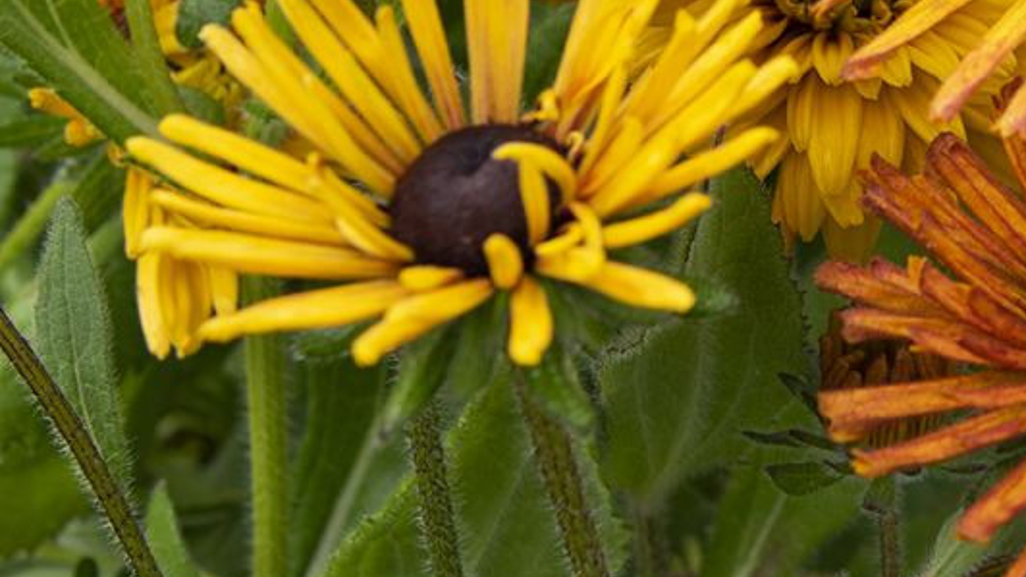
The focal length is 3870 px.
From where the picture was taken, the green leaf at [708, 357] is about 0.42 metres away.
